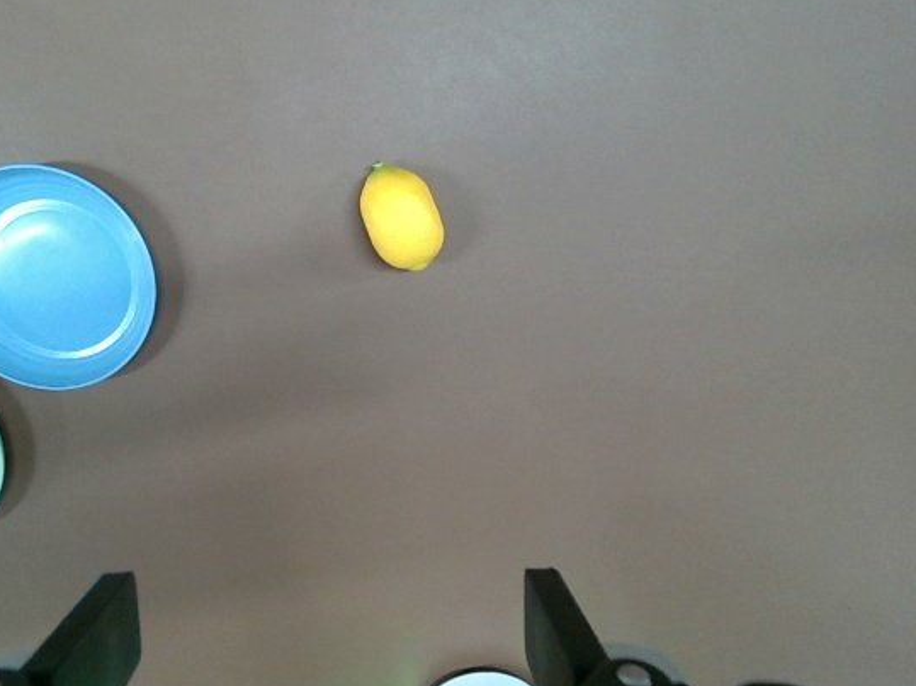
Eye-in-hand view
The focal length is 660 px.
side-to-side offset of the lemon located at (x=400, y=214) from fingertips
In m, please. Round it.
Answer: 0.03 right
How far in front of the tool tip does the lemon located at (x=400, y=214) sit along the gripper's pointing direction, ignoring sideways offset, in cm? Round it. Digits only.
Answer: 35
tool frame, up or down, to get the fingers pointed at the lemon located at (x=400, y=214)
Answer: up
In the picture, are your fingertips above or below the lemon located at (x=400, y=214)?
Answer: below
